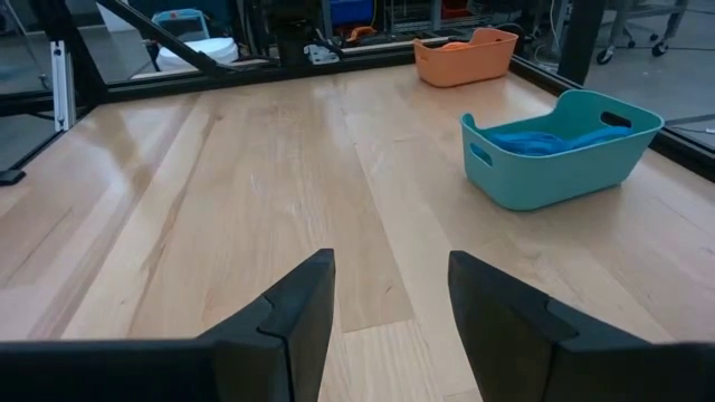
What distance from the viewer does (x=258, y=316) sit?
0.07 meters

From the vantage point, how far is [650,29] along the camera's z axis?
3.50 meters

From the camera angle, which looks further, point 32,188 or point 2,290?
point 32,188

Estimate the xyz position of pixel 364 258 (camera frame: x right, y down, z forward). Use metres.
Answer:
(0.003, 0.043, 0.281)

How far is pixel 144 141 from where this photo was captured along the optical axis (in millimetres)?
497

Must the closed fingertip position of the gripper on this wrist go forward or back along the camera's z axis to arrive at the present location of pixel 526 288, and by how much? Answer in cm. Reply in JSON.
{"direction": "back", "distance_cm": 2.9}

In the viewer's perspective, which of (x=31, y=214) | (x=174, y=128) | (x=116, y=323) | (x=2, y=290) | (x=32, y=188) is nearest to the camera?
(x=116, y=323)

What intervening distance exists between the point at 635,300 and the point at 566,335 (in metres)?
0.23

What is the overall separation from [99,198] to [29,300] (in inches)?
5.58

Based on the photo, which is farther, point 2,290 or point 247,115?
point 247,115

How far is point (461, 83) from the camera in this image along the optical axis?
578mm

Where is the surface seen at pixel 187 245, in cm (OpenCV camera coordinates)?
(-14.8, 3.7, 31.0)

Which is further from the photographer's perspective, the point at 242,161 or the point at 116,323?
the point at 242,161

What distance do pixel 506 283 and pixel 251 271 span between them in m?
0.23

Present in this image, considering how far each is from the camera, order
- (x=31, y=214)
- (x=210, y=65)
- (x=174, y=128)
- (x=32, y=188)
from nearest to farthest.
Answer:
1. (x=31, y=214)
2. (x=32, y=188)
3. (x=174, y=128)
4. (x=210, y=65)

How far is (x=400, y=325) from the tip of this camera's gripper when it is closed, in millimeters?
136

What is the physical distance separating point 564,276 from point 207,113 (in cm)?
53.5

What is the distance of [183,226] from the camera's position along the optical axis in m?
0.33

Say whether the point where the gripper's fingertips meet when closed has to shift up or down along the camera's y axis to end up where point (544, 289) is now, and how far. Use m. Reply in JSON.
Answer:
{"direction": "down", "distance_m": 0.041}

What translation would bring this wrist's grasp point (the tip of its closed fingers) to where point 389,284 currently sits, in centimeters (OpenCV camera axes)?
(1.0, 4.0, 14.9)

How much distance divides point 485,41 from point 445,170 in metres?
0.37

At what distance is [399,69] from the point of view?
675 millimetres

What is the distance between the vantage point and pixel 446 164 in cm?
38.6

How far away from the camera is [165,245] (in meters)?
0.31

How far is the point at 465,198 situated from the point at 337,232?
12.3cm

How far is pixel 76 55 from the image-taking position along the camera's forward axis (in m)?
0.59

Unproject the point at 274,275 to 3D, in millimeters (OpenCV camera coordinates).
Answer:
(-65, 55, 274)
